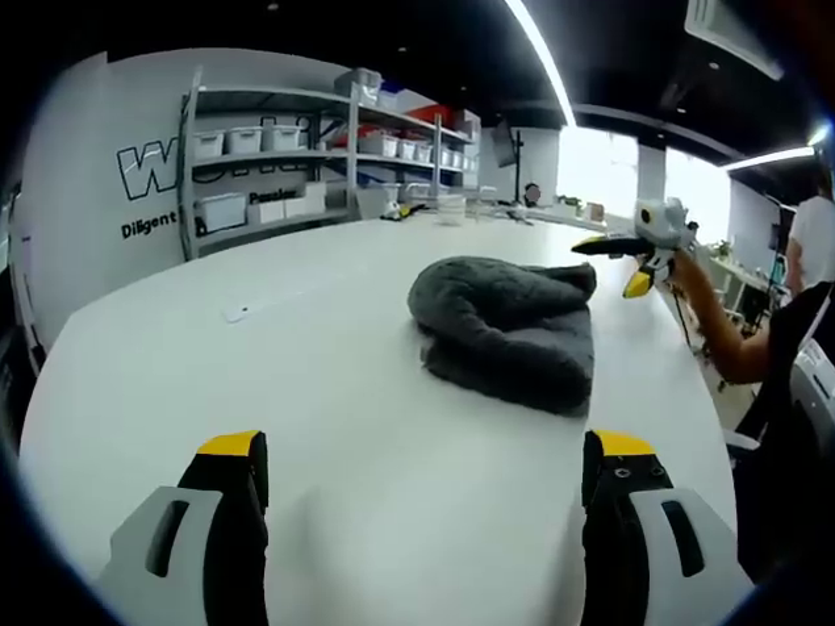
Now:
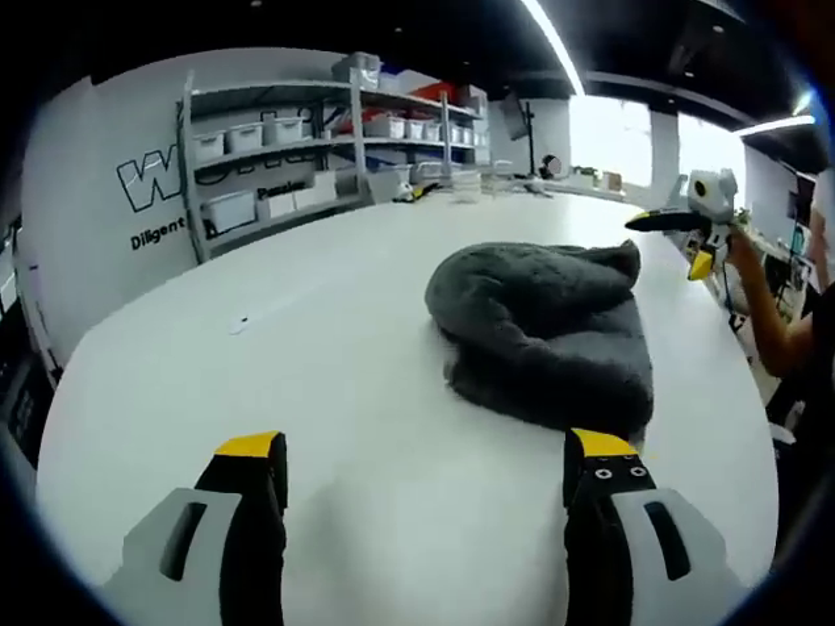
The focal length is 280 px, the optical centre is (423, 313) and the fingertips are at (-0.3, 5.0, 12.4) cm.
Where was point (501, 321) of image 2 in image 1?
[466, 313]
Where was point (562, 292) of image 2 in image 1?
[516, 296]
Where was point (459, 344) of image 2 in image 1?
[434, 336]
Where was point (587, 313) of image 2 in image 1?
[539, 317]
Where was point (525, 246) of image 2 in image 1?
[492, 261]
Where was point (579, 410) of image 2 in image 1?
[526, 385]
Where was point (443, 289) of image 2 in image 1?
[423, 292]
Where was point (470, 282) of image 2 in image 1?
[444, 284]
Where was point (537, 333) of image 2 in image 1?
[496, 325]
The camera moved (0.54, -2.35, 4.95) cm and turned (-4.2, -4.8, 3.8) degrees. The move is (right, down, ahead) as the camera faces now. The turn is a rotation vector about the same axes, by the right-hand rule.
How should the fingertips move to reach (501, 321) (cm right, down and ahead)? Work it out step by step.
Match in image 1: (466, 313)
Lens distortion: small
Without the rotation = (466, 313) rotated by (4.2, 4.8, -3.8) degrees = (490, 289)
Shift in y = 289 − 321 = -32 px
Pixels from centre = 289 − 313 = -24 px
Depth = (focal length × move down − pixels from centre × move ahead) / shift = (280 × (-2.35) − (-24) × 4.95) / (-32) = (-658 − (-118.8)) / (-32) = -539.2 / (-32) = 16.9 cm
Right of the camera = (x − centre x) × depth / focal length = (501 − 423) × 16.9 / 280 = 4.7 cm
Down from the camera = (y − centre y) × depth / focal length = (321 − 313) × 16.9 / 280 = 0.5 cm
From the fingertips = (right, down, depth) − fingertips = (4.7, 0.5, 16.9) − (-0.3, 5.0, 12.4) = (5.0, -4.5, 4.5) cm
Between the fingers? no
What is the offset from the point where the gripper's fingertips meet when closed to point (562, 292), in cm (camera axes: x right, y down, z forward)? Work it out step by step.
Match in image 1: (516, 296)
Lens distortion: small
Without the rotation = (516, 296) rotated by (4.2, 4.8, -3.8) degrees = (542, 267)
Shift in y = 267 − 292 = -25 px
Pixels from centre = 267 − 313 = -46 px
Depth = (focal length × move down − pixels from centre × move ahead) / shift = (280 × (-2.35) − (-46) × 4.95) / (-25) = (-658 − (-227.7)) / (-25) = -430.3 / (-25) = 17.2 cm
Right of the camera ≈ 9.4 cm
Down from the camera ≈ -1.4 cm
From the fingertips = (right, down, depth) − fingertips = (9.4, -1.4, 17.2) − (-0.3, 5.0, 12.4) = (9.7, -6.4, 4.8) cm
Between the fingers? no
